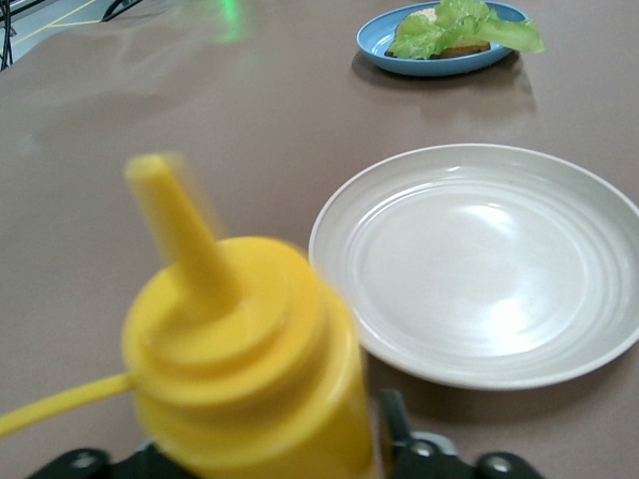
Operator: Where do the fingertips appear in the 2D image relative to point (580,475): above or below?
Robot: above
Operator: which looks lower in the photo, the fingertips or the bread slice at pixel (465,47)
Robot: the fingertips
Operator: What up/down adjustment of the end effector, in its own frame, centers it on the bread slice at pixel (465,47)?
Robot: 253 mm up
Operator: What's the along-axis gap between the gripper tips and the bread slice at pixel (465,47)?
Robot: 308 mm
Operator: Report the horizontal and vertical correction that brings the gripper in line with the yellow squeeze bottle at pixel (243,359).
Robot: 4 mm to the left, 55 mm up
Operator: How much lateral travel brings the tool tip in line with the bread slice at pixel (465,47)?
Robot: 153 mm to the right
